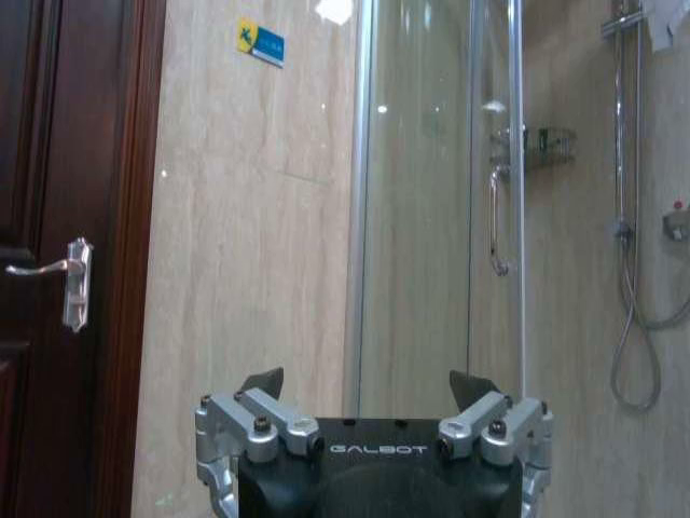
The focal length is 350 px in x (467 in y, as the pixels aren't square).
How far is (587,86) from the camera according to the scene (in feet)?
4.329

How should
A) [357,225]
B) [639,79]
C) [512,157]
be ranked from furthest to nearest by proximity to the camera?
[639,79] > [357,225] > [512,157]

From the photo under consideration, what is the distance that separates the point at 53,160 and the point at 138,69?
23.1 centimetres

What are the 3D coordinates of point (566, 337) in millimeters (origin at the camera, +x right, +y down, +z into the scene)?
(810, 220, 1293)

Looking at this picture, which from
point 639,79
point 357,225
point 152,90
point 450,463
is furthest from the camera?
point 639,79

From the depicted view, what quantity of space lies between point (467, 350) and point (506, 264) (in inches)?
5.66

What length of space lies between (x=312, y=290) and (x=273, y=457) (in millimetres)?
807

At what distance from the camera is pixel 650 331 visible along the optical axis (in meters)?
1.098

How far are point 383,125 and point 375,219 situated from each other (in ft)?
0.695

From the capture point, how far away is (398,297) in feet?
2.845

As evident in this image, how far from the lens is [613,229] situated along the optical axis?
1158 mm

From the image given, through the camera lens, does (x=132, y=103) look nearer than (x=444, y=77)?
Yes

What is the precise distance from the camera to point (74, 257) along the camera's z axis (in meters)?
0.735

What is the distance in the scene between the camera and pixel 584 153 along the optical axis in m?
1.309

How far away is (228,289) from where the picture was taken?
81.5 centimetres

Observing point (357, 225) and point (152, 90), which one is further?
point (357, 225)

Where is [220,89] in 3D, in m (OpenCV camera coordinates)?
(-0.308, -0.303, 0.830)

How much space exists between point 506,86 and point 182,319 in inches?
30.21

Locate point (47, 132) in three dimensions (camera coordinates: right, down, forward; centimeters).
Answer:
(-63.4, -19.8, 72.9)

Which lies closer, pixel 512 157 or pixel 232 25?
pixel 512 157

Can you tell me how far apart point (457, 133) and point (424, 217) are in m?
0.158

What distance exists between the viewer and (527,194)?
1.476 meters

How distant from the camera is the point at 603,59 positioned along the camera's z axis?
1274 mm
